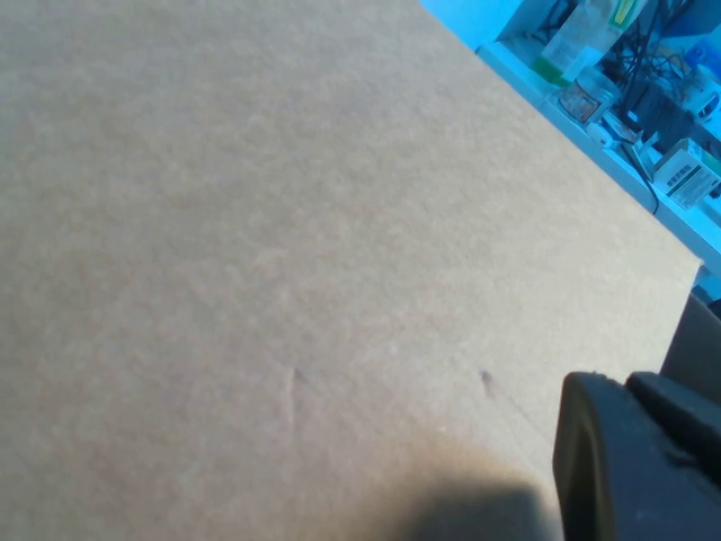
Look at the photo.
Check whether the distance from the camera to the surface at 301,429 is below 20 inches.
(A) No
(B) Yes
(B) Yes
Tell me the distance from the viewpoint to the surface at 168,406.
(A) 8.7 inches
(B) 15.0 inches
(A) 8.7 inches
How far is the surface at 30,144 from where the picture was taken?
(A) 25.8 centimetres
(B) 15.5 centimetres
(A) 25.8 centimetres
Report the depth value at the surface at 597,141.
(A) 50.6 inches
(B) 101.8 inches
(A) 50.6 inches
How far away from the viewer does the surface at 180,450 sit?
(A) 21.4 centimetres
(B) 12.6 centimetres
(A) 21.4 centimetres
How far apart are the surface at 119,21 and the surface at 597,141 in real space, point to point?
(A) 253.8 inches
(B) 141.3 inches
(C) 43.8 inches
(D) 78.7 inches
(C) 43.8 inches
